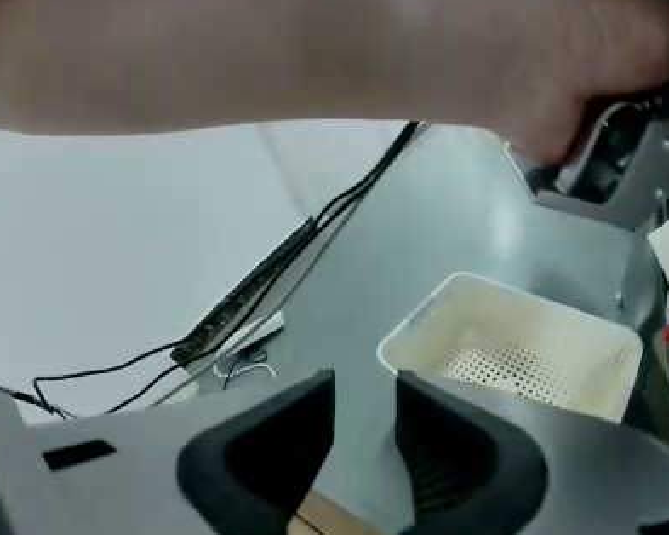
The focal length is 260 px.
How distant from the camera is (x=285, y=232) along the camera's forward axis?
126.1 centimetres

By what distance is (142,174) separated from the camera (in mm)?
793

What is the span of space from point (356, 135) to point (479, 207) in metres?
1.087

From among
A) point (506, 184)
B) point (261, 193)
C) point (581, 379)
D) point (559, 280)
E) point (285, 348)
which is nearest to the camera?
point (581, 379)

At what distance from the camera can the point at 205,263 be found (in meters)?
0.989

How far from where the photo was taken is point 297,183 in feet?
4.263

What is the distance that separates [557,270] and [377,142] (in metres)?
1.623

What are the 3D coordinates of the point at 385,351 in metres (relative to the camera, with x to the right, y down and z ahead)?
(0.088, 0.150, 0.436)

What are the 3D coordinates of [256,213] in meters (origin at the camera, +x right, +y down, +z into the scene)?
(-0.362, -0.242, 1.147)

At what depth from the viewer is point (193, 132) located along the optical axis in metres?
0.907

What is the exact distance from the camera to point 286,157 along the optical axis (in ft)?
4.083

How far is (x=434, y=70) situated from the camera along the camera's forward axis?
0.081 m

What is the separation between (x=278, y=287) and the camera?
108.7 cm

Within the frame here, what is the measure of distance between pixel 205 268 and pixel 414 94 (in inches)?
41.68

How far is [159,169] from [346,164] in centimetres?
107.8

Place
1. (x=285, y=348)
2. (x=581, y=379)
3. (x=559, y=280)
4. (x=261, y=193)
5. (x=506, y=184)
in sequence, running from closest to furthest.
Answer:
1. (x=581, y=379)
2. (x=559, y=280)
3. (x=285, y=348)
4. (x=506, y=184)
5. (x=261, y=193)

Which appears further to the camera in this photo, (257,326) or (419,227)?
(419,227)

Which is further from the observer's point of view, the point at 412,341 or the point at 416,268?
the point at 416,268

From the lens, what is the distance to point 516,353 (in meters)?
0.429

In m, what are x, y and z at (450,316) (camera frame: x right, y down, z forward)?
(0.243, 0.106, 0.506)

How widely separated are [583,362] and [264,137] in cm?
138.8

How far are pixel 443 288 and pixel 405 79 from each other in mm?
458

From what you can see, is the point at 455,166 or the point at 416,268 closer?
the point at 416,268
